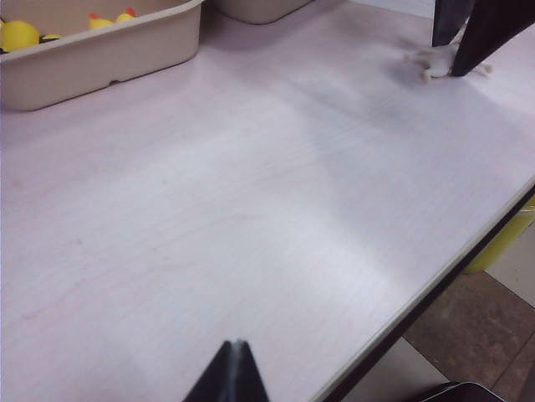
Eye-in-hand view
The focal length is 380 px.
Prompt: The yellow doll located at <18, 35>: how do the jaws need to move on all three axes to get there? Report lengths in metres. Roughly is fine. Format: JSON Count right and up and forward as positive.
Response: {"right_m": -0.17, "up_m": 0.05, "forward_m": 0.22}

